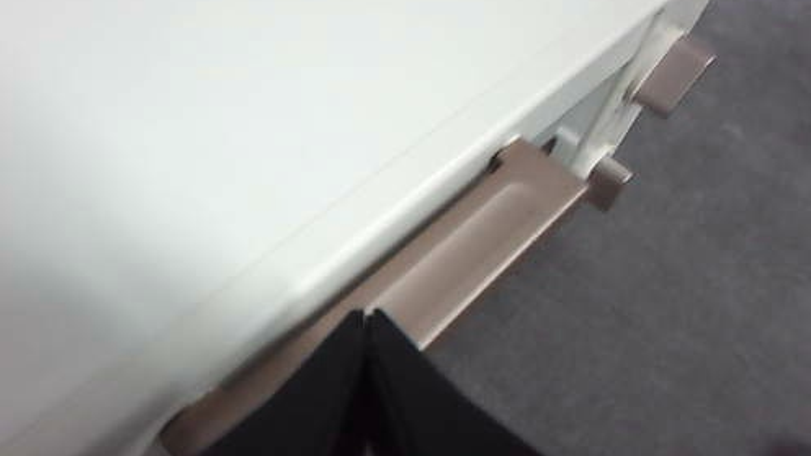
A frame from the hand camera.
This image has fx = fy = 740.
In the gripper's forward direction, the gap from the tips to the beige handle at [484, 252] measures 7.5 centimeters.
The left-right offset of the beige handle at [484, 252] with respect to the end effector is 3.1 centimeters right.
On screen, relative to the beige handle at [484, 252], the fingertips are lower.
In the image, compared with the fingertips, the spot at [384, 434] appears lower.
